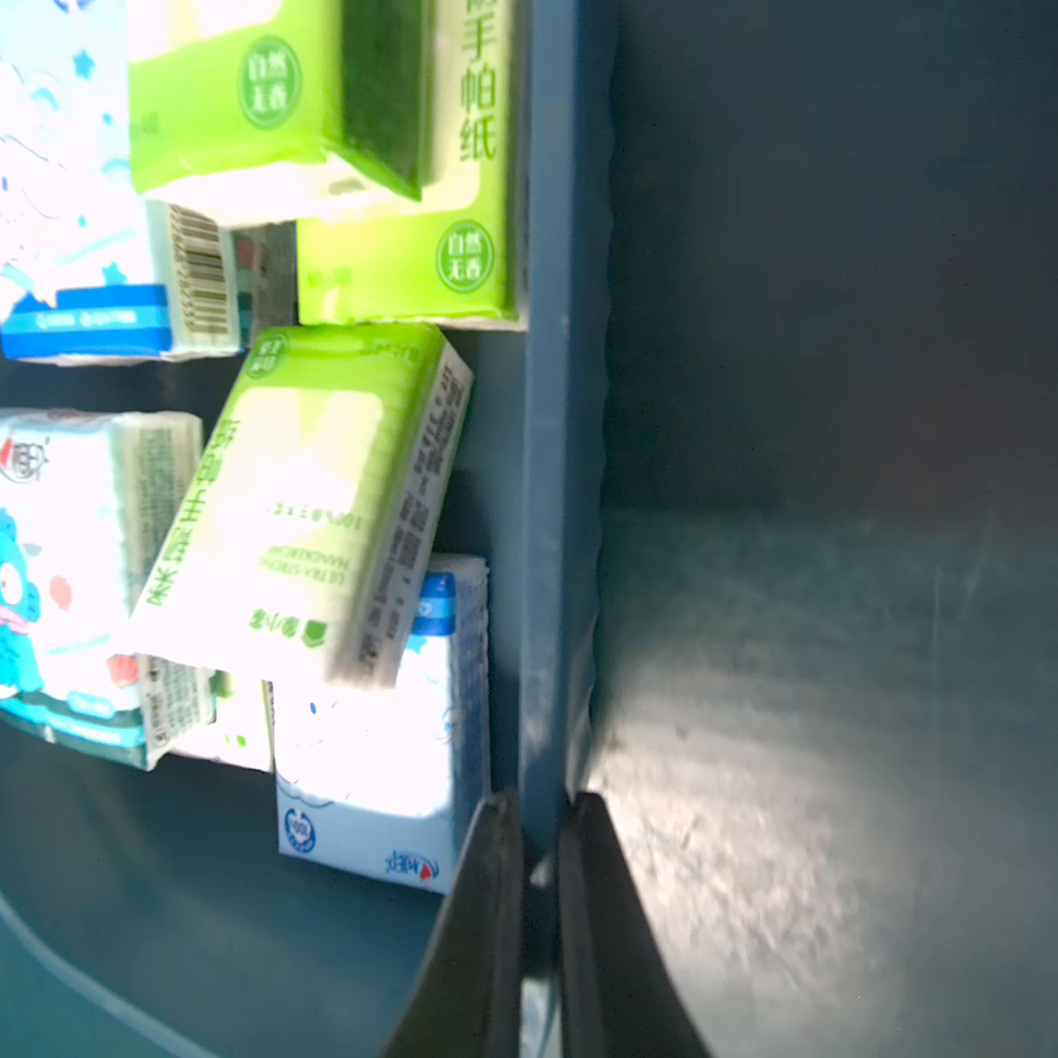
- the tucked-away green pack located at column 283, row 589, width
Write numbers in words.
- forty-eight millimetres
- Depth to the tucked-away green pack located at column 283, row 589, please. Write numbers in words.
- one hundred four millimetres
